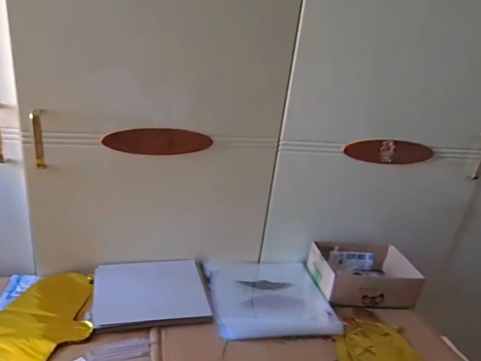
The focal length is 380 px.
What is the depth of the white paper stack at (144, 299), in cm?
68.0
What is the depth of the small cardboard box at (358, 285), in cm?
76.5
